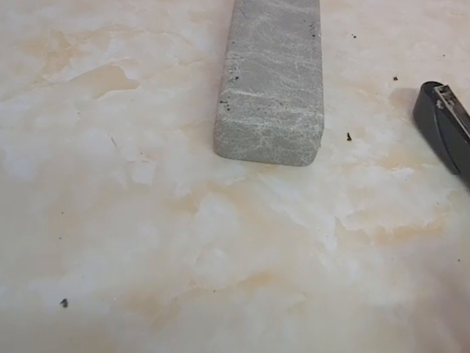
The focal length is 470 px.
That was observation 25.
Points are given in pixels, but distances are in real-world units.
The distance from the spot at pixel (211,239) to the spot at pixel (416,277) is 11.8 cm.
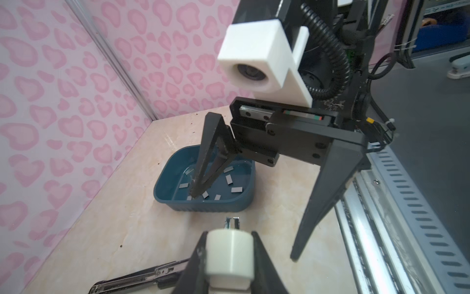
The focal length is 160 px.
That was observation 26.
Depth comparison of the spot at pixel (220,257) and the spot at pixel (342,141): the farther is the spot at pixel (342,141).
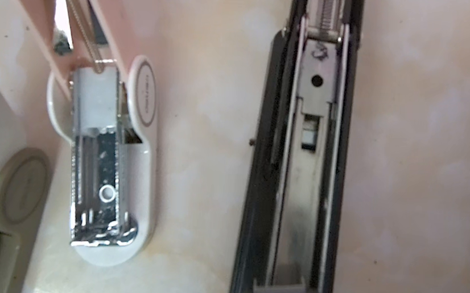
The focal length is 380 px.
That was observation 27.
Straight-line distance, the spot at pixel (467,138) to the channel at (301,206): 7.3 cm.
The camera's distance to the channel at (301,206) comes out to 11.6 cm.
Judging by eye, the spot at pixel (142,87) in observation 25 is 33.4 cm from the camera.
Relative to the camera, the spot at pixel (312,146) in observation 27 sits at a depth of 11.6 cm.
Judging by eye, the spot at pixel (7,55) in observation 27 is 15.4 cm from the camera.
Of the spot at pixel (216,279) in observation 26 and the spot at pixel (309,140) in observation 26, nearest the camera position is the spot at pixel (216,279) in observation 26.
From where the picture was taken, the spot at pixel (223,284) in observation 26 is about 6.7 cm away.
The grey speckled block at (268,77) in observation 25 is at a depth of 29.6 cm.
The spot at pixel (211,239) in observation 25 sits 26.8 cm from the camera.
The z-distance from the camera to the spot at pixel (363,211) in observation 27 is 13.9 cm.
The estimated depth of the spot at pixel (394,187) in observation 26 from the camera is 29.4 cm.
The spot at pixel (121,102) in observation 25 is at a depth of 32.4 cm.
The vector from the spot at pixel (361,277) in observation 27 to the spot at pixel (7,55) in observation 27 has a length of 15.3 cm.
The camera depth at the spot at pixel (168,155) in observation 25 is 30.0 cm.
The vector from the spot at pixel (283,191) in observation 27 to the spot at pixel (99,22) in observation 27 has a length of 7.1 cm.
